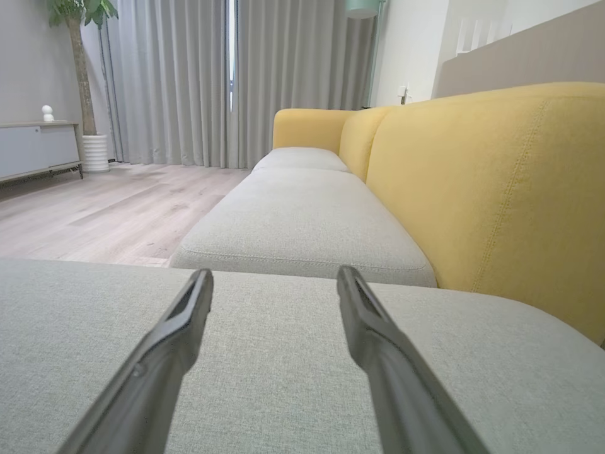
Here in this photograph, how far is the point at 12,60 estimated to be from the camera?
7.242 feet

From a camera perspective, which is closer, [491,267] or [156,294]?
[156,294]

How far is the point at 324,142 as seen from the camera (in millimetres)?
2719

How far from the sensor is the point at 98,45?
3186mm

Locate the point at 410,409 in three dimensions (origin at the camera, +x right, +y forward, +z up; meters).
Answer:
(0.023, 0.064, -0.038)

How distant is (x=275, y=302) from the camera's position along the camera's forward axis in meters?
0.376

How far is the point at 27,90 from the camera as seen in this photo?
7.734 ft

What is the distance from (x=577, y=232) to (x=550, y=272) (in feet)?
0.247

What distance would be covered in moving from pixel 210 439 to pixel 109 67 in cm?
417.5

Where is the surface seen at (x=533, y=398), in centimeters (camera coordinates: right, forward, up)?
(20.4, 27.7, -15.1)

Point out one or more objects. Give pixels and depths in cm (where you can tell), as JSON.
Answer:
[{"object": "tall plant", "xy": [84, 12]}, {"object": "white ribbed pot", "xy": [95, 152], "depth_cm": 283.1}]

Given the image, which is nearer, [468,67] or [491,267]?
[491,267]

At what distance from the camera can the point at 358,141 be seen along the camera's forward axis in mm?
1801

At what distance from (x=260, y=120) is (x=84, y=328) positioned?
3456 mm

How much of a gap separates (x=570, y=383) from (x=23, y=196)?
2.880 metres

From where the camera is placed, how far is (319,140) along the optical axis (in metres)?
2.724

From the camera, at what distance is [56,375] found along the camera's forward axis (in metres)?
0.229

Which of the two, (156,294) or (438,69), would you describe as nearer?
(156,294)
